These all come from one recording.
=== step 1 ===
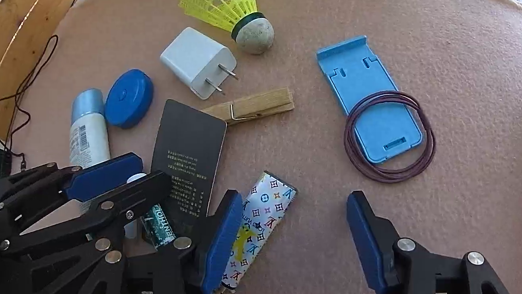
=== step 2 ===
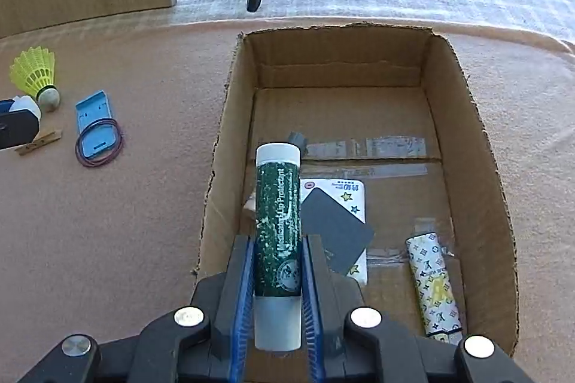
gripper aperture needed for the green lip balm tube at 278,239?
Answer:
14 mm
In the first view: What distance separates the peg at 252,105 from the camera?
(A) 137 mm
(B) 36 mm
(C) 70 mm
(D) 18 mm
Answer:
A
